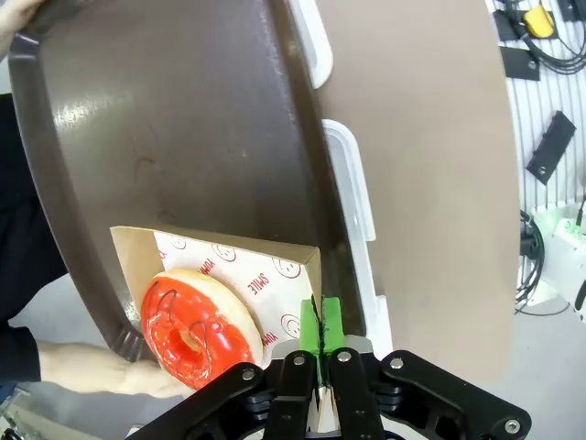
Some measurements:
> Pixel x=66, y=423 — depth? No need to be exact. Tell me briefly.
The distance from the camera to pixel x=66, y=423 is 109 in.
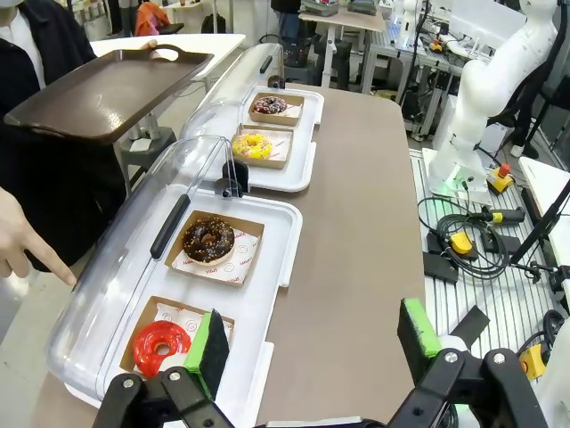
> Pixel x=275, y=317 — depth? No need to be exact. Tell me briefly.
The distance from the camera to pixel x=275, y=317 is 20 in.
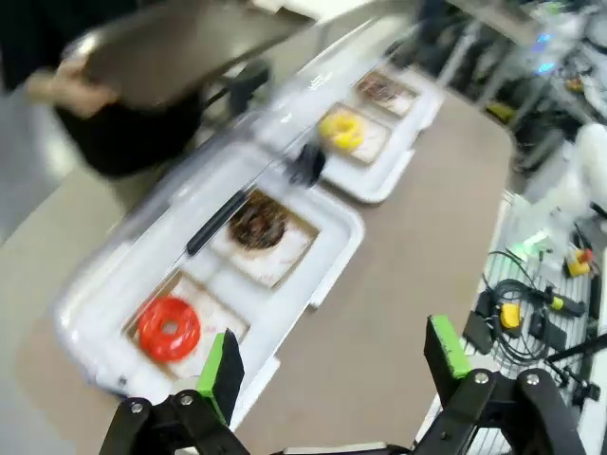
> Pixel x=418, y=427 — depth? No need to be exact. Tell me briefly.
The distance from the camera to pixel x=418, y=427 is 18 in.
